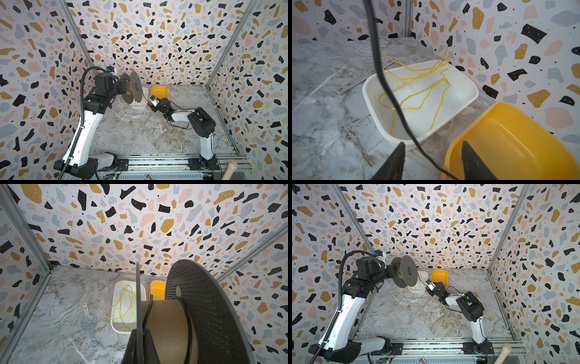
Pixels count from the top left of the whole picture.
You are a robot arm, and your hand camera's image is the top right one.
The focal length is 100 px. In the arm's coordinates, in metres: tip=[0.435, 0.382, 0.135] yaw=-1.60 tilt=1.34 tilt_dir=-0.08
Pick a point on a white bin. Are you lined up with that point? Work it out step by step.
White bin: pixel (466, 93)
Spot straight below the gripper: (416, 176)
Error right in the picture ≈ 0.116 m
Error up in the picture ≈ 0.172 m
Picture right, in the arm's axes = (cos(yaw), sin(yaw)) = (cos(-1.60), sin(-1.60)) = (-0.029, -1.000)
Picture up, in the arm's axes = (-sin(yaw), cos(yaw)) = (1.000, -0.029)
Move = error right × picture right + error up × picture up = 0.116 × (-0.029, -1.000) + 0.172 × (1.000, -0.029) = (0.169, -0.121) m
New position = tip + move = (0.435, 0.382) + (0.169, -0.121) = (0.604, 0.261) m
Length of the move = √(0.169² + (-0.121)²) = 0.208 m
Lined up (within 0.02 m)? 0.208 ≥ 0.02, so no
